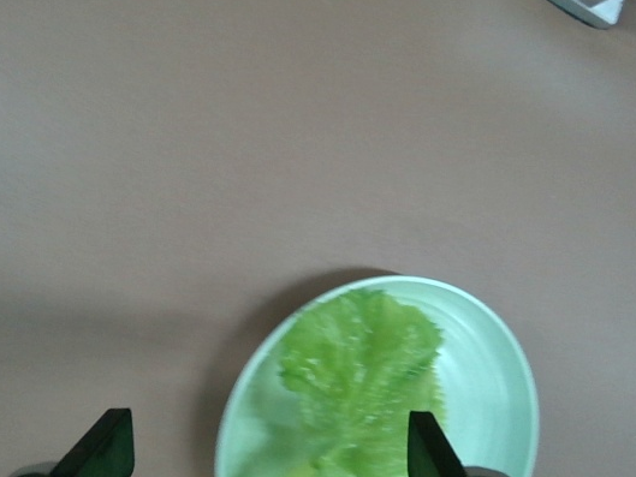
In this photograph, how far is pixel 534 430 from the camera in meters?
0.285

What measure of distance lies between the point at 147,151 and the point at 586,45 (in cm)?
29.5

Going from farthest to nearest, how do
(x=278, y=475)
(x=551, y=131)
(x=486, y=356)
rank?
(x=551, y=131) > (x=486, y=356) > (x=278, y=475)

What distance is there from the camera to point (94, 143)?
0.770 ft

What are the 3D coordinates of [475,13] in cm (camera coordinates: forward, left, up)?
(30.1, -9.8, 14.1)

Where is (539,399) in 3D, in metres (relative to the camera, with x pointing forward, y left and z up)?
(0.320, -0.152, -0.111)

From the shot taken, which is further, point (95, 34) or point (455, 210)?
point (455, 210)

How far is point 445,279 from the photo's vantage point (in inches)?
11.69

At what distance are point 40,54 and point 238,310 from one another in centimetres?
16.3

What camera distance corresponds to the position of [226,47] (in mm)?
255

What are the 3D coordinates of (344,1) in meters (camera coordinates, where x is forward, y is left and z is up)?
(0.275, -0.015, 0.137)

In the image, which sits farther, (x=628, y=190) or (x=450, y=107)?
(x=628, y=190)

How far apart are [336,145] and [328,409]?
0.491 ft

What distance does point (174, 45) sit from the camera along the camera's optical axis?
24.7 centimetres

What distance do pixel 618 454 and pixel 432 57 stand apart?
31.5cm

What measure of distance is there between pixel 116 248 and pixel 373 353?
0.150 metres

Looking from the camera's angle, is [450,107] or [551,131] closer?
[450,107]

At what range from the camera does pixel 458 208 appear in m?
0.298

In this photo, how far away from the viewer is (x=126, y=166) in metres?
0.239

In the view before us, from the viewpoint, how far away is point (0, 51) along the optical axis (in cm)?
22.2

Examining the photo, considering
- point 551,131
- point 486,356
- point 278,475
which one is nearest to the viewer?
point 278,475

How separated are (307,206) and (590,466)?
0.930 feet

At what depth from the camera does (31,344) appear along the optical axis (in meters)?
0.226
